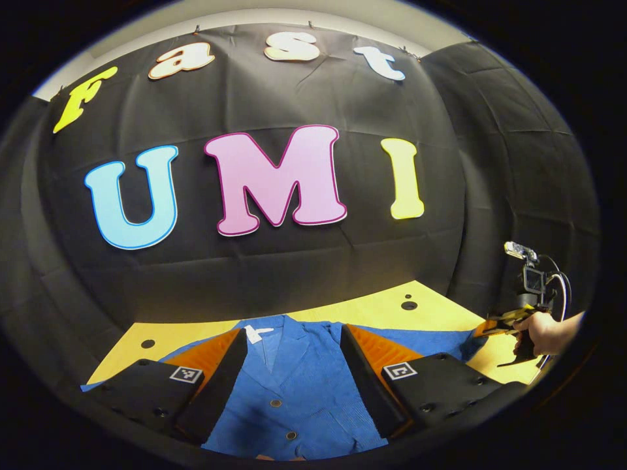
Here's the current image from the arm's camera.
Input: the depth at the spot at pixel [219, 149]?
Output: In this image, the depth of the spot at pixel [219, 149] is roughly 48.1 centimeters.
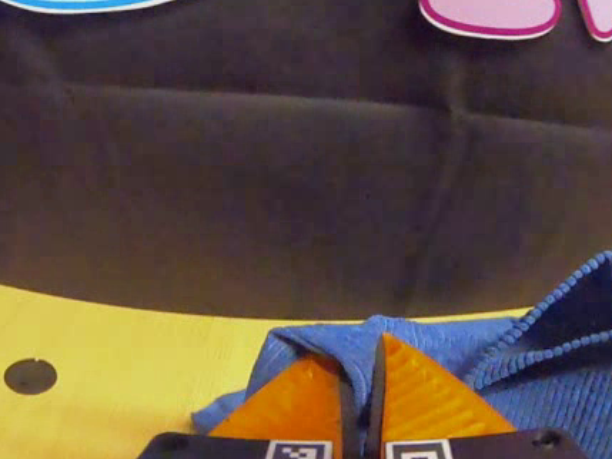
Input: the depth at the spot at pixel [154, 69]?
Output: In this image, the depth of the spot at pixel [154, 69] is roughly 31.9 centimeters.
